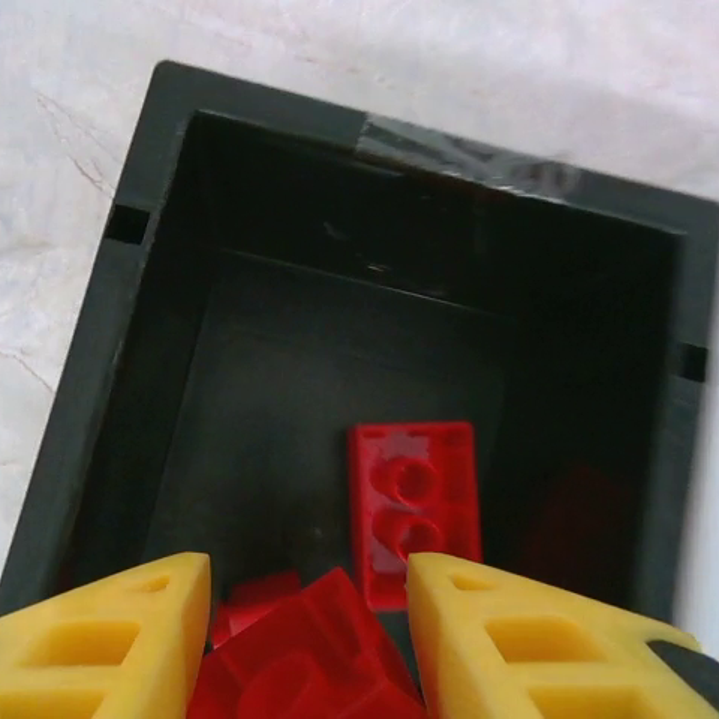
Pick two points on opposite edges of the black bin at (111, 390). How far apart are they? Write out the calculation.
Physical size ≈ 11.3 cm
Opposite edges: (74, 338), (688, 494)
Size in pixels = √((688 − 74)² + (494 − 338)²) = 634 px
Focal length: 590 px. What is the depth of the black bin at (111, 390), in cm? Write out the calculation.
Depth = focal length × physical size ÷ size in pixels = 590 × 11.3 ÷ 634 = 10.5 cm
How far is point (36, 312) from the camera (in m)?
0.18
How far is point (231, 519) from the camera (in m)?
0.17
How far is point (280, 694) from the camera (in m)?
0.09
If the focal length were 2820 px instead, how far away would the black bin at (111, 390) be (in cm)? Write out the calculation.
Depth = focal length × physical size ÷ size in pixels = 2820 × 11.3 ÷ 634 = 50.3 cm
